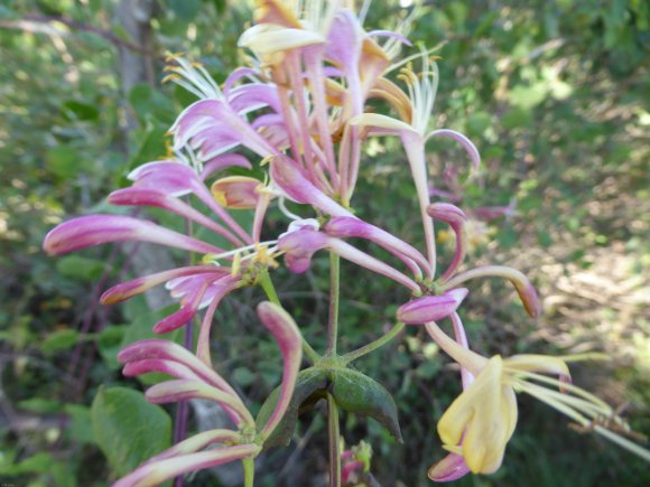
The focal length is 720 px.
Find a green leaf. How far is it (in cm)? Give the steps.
Location: (129, 428)
Edges: (102, 387), (149, 457)
Apparent span = √((149 - 102)² + (457 - 387)²) = 84 px
True span ≈ 2.1 cm
Depth = focal length × true span / apparent span = 720 × 2.1 / 84 = 18.0 cm
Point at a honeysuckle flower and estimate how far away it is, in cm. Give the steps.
Location: (185, 278)
Edges: (53, 231), (272, 242)
Apparent span = √((272 - 53)² + (242 - 231)²) = 219 px
True span ≈ 4.6 cm
Depth = focal length × true span / apparent span = 720 × 4.6 / 219 = 15.1 cm
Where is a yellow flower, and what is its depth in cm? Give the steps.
Location: (481, 420)
Edges: (470, 469), (498, 356)
Apparent span = √((498 - 470)² + (469 - 356)²) = 116 px
True span ≈ 2.0 cm
Depth = focal length × true span / apparent span = 720 × 2.0 / 116 = 12.4 cm
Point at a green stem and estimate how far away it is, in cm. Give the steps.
Location: (333, 302)
Edges: (332, 355), (334, 253)
Apparent span = √((334 - 332)² + (355 - 253)²) = 102 px
True span ≈ 2.2 cm
Depth = focal length × true span / apparent span = 720 × 2.2 / 102 = 15.5 cm
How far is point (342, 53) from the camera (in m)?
0.156
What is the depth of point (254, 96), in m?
0.168
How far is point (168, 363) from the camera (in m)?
0.137
